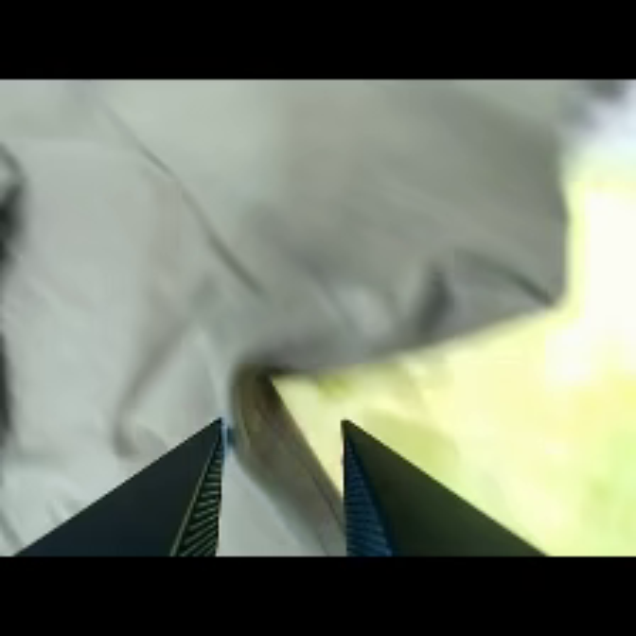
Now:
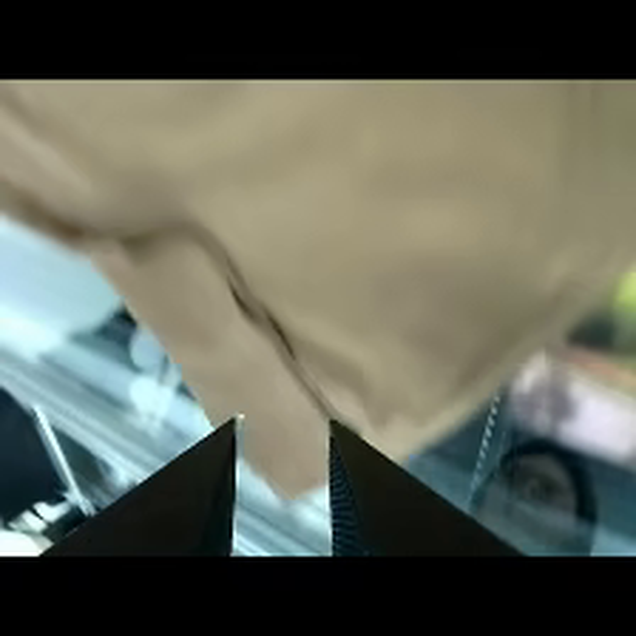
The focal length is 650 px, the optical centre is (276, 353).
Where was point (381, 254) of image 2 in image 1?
out of view
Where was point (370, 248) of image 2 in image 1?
out of view
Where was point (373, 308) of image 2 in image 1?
out of view
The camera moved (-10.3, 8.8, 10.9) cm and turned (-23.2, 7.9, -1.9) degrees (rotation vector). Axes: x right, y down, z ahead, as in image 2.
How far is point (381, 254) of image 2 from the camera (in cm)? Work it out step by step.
In image 1: out of view, so can't triangulate
Depth ≈ 32.1 cm
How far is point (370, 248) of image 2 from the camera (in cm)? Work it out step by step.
In image 1: out of view, so can't triangulate
Depth ≈ 32.3 cm
